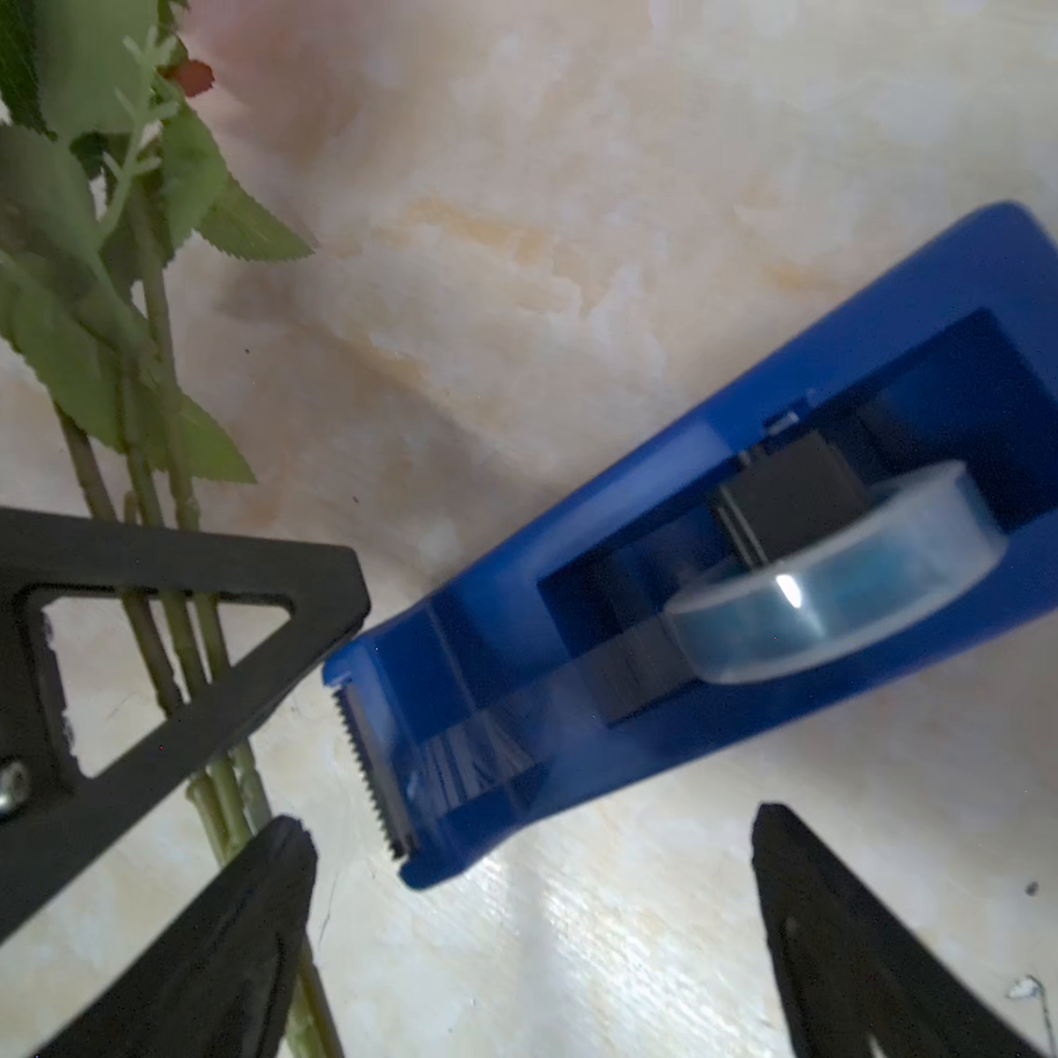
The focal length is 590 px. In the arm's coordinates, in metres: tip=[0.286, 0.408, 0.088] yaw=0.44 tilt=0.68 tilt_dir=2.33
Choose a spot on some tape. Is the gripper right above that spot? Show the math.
Tape: at (832, 587)
Spot straight below the gripper: (552, 822)
Gap right in the image: about 0.046 m
Gap up in the image: about 0.038 m
Image right, in the arm's axes = (cos(yaw), sin(yaw)) = (cos(0.44), sin(0.44)) = (0.905, 0.426)
Image up, in the arm's axes = (-sin(yaw), cos(yaw)) = (-0.426, 0.905)
Move = gap right * image right + gap up * image up = 0.046 * (0.905, 0.426) + 0.038 * (-0.426, 0.905) = (0.025, 0.054) m
New position = tip + move = (0.286, 0.408) + (0.025, 0.054) = (0.311, 0.462) m
Length of the move = sqrt(0.025^2 + 0.054^2) = 0.060 m
Lined up (within 0.02 m)? 0.060 >= 0.02, so no
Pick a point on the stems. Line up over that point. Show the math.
Stems: at (182, 489)
Spot straight below the gripper: (552, 822)
Gap right in the image: about -0.082 m
Gap up in the image: about 0.060 m
Image right, in the arm's axes = (cos(yaw), sin(yaw)) = (cos(0.44), sin(0.44)) = (0.905, 0.426)
Image up, in the arm's axes = (-sin(yaw), cos(yaw)) = (-0.426, 0.905)
Move = gap right * image right + gap up * image up = -0.082 * (0.905, 0.426) + 0.060 * (-0.426, 0.905) = (-0.100, 0.019) m
New position = tip + move = (0.286, 0.408) + (-0.100, 0.019) = (0.186, 0.427) m
Length of the move = sqrt((-0.100)^2 + 0.019^2) = 0.102 m
Lined up before the move (within 0.02 m)? 0.102 >= 0.02, so no
